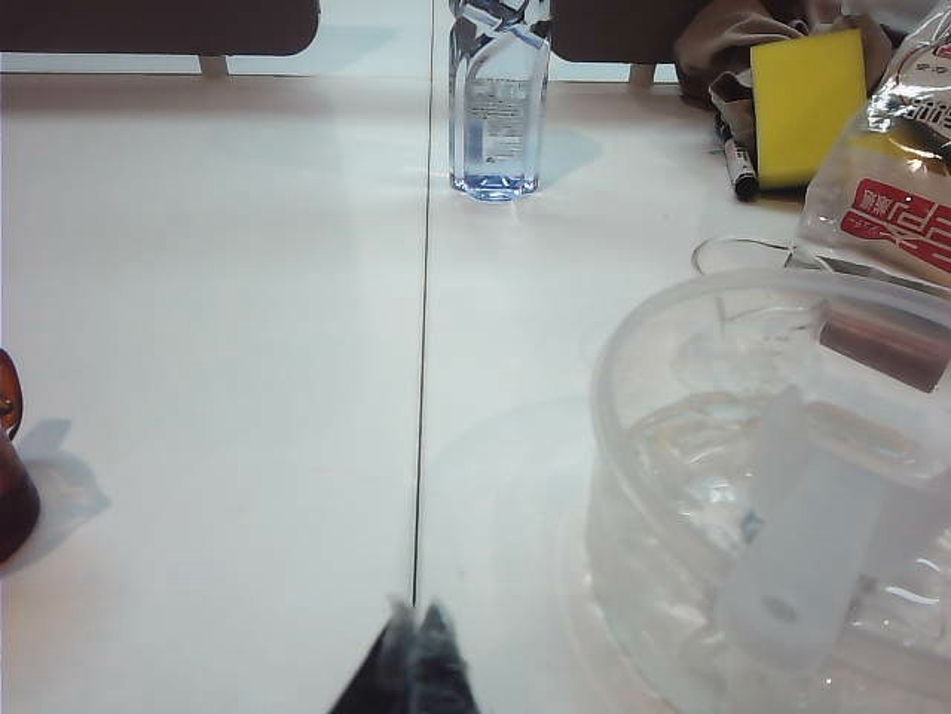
Do we move right or left to line up with the bottle at (500,45)? Right
Please say whether the snack bag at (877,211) lies to the right of the robot's hand. Yes or no? Yes
I need the approach-axis distance from the fingertips to the snack bag. No need to be exact. Say it as you would aloud. Twenty-seven centimetres
From this vantage point, how far off is the bottle at (500,45)? No need to be exact. Say it as you would aloud. Thirty-nine centimetres
What's the vertical misalignment between the gripper heading and the bottle at (500,45), seen in the wrist cam? No need to be exact. Say it as you would aloud. Up: three centimetres
